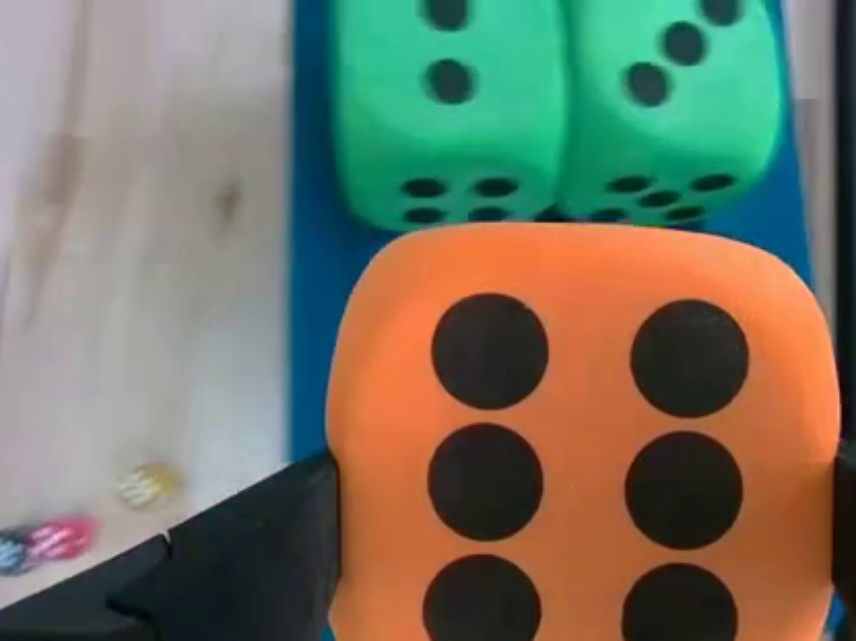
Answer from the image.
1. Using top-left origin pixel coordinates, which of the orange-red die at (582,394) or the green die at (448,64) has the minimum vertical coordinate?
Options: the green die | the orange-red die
the green die
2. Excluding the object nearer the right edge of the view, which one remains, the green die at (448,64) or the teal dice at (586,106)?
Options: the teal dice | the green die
the green die
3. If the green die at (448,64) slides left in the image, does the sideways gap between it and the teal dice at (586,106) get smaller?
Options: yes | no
no
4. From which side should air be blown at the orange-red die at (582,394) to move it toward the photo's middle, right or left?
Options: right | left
right
